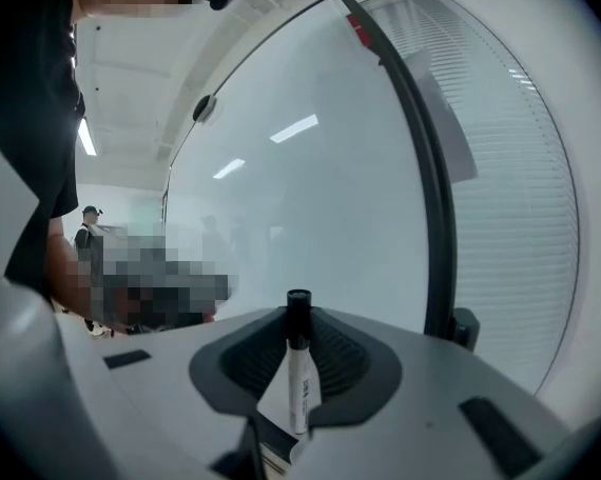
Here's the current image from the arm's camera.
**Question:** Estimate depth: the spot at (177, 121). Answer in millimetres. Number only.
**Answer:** 2140

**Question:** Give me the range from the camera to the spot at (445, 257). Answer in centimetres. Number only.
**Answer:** 9.3

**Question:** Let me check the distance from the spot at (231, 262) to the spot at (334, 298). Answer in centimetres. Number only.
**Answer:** 21.0

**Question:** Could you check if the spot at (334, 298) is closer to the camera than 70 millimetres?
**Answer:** nope

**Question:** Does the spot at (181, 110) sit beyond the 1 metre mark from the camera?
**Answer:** yep

